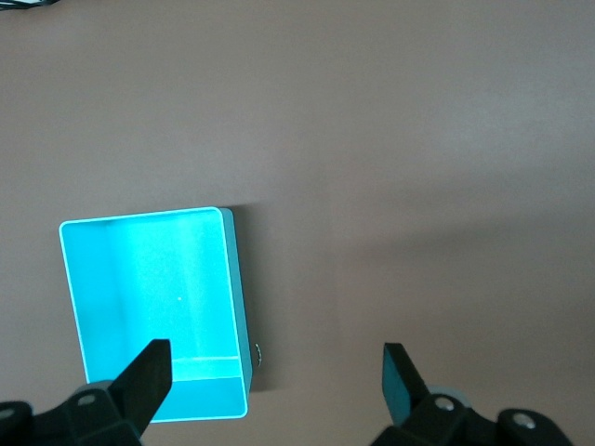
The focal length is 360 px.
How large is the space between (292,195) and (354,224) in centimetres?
11.4

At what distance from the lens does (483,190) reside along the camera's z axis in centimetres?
58.6

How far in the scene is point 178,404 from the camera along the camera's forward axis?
1.918 feet

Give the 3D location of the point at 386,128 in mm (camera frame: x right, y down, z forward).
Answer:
(138, -159, 580)

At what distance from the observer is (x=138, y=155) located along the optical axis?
0.600 meters

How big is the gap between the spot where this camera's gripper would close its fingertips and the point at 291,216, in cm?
44.6

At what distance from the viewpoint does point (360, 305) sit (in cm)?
61.8

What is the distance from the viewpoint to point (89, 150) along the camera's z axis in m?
0.602

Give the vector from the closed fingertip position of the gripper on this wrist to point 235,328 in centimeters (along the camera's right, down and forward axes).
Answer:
(-8.7, 9.0, 37.6)

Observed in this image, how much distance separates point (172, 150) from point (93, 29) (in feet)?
0.755

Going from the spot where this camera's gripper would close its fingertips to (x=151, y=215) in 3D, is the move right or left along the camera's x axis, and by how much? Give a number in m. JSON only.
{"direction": "left", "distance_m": 0.210}

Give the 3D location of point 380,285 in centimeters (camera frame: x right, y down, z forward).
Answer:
(13.6, 10.0, 61.2)

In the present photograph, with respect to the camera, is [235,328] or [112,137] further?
[112,137]

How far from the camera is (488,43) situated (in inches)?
21.97

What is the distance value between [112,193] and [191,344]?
29.5cm

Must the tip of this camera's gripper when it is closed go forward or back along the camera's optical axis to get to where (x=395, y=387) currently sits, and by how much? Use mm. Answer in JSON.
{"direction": "back", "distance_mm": 34}

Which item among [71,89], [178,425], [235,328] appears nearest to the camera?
[235,328]

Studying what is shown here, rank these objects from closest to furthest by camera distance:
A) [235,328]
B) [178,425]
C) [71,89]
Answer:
[235,328] < [71,89] < [178,425]

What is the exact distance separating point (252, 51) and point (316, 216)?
0.285m

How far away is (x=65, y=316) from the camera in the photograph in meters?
0.641

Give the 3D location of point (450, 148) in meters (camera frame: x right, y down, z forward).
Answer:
(0.242, -0.127, 0.580)

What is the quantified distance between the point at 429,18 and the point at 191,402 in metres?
0.721

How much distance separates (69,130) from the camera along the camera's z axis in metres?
0.599

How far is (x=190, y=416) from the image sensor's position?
1.804 ft

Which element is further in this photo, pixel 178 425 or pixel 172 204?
pixel 178 425

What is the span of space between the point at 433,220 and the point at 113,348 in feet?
1.902
